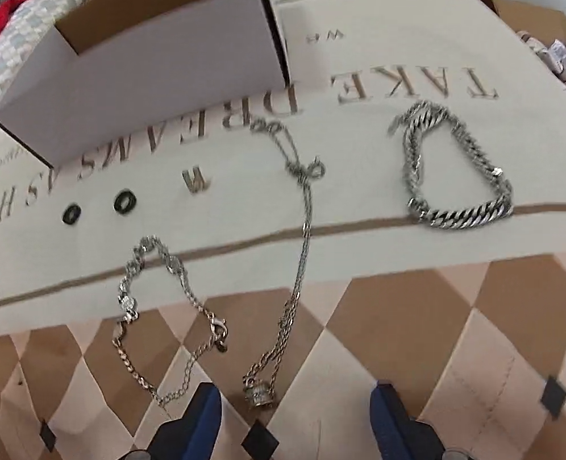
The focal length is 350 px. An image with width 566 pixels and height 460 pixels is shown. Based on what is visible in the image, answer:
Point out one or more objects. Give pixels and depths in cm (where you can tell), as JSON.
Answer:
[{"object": "long thin necklace", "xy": [302, 261]}, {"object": "thick silver chain bracelet", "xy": [456, 171]}, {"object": "white cardboard box", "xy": [161, 69], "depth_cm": 16.8}, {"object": "pendant", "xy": [257, 392], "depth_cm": 12.4}, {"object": "thin bracelet", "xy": [172, 324]}, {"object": "small earring", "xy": [196, 181], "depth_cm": 17.6}]

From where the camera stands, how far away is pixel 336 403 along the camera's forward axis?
117 mm

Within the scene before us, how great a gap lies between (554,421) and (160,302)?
0.179 m

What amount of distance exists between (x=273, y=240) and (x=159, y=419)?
3.62 inches

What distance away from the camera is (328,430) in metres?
0.113

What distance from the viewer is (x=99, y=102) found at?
0.178 meters

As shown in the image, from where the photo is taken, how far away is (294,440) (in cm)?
11.3

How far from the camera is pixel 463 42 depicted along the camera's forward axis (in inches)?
7.63

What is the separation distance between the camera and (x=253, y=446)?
115mm

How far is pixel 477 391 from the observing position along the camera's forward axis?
0.106 metres

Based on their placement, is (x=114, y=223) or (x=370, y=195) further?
(x=114, y=223)

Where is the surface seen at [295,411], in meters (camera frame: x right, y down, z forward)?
(0.005, 0.067, 0.118)

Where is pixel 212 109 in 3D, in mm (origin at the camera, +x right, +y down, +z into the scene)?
(-42, -74, 200)

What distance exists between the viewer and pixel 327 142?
0.558 ft

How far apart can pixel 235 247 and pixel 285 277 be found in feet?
0.090

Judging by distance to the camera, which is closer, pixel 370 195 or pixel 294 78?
pixel 370 195

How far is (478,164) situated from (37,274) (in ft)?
0.832

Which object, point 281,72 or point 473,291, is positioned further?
point 281,72
